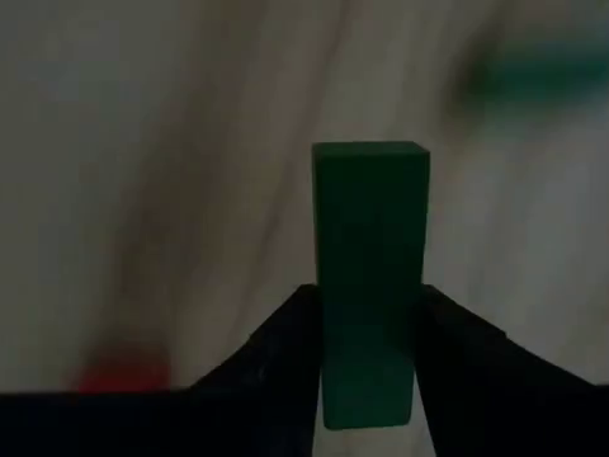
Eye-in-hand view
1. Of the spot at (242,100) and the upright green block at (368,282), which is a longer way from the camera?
Of the spot at (242,100) and the upright green block at (368,282), the more remote from the camera is the spot at (242,100).
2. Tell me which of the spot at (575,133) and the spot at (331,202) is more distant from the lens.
Between the spot at (575,133) and the spot at (331,202), the one lying at greater depth is the spot at (575,133).
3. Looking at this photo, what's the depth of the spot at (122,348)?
By my estimate, the spot at (122,348) is 5.9 inches from the camera.
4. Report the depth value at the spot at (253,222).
From the lens, the spot at (253,222) is about 5.9 inches away.
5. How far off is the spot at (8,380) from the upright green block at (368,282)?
The vector from the upright green block at (368,282) to the spot at (8,380) has a length of 5.2 inches.
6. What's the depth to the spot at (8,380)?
Measured from the camera, the spot at (8,380) is 5.7 inches away.
